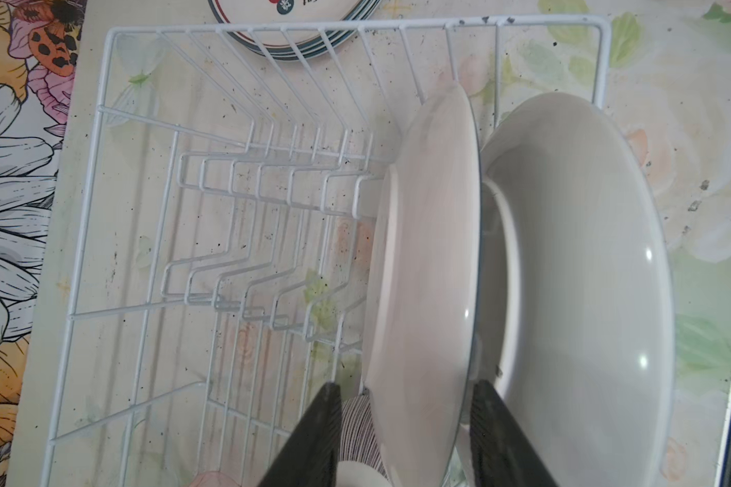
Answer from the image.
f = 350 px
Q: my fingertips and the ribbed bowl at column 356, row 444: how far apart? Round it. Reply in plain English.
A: Distance from the fingertips to the ribbed bowl at column 356, row 444: 0.18 m.
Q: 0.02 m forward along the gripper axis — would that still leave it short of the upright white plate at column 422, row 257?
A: yes
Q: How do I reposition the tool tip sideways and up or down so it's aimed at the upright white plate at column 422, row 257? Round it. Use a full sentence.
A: Depth aside, aligning with the upright white plate at column 422, row 257 needs a move of 0.01 m to the right and 0.02 m up.
